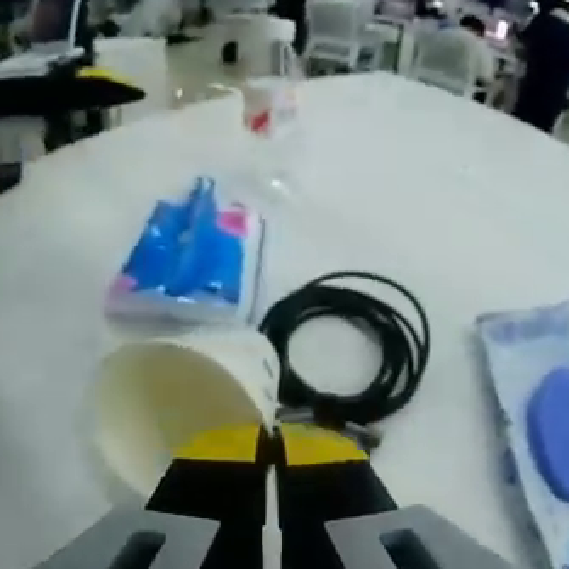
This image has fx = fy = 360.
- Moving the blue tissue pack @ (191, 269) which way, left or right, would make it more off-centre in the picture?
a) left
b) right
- a
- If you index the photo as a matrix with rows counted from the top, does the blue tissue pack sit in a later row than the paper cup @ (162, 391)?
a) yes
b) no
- b
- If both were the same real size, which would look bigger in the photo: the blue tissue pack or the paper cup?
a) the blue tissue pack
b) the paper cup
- b
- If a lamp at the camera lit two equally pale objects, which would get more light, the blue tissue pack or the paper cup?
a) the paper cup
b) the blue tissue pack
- a
